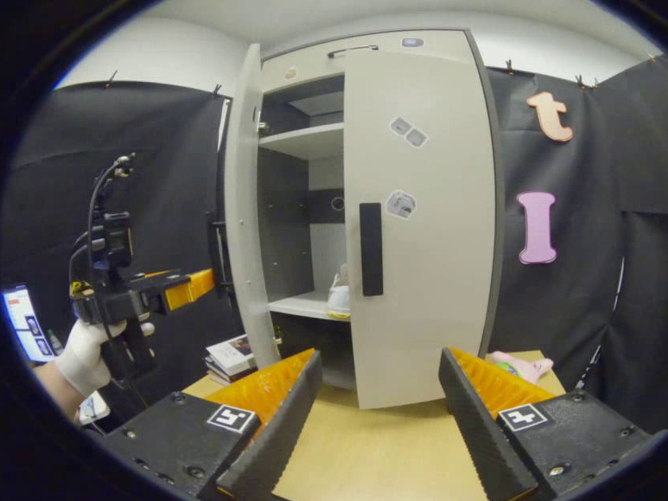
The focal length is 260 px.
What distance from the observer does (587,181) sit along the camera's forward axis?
2.025 feet

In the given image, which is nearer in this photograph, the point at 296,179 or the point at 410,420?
the point at 410,420

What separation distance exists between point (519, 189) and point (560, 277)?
463 millimetres

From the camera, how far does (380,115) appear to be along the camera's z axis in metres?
0.351

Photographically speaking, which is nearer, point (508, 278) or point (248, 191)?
point (248, 191)

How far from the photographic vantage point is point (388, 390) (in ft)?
1.418

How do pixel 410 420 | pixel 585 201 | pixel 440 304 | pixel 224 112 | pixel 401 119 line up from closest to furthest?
pixel 401 119
pixel 440 304
pixel 410 420
pixel 585 201
pixel 224 112

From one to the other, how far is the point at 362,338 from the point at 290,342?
1.065ft

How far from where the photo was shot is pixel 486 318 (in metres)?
0.408

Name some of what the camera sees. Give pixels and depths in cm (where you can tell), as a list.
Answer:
- pink soft toy [520,365]: 55.5 cm
- table [373,455]
- pale shoe cabinet [412,57]
- black handle [371,248]: 37.3 cm
- white shoe [338,292]: 53.2 cm
- screen [26,320]

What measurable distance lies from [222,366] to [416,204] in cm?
74.9

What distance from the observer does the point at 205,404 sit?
0.074 meters

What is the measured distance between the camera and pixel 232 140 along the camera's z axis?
438mm

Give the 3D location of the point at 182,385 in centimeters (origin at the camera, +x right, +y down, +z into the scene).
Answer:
(-92.0, 85.5, 107.9)

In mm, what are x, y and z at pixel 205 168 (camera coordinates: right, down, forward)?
(-705, -490, 1187)

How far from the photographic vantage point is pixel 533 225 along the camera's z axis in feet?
2.585

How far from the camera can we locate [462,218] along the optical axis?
374 millimetres

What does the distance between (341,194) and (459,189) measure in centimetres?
43.9
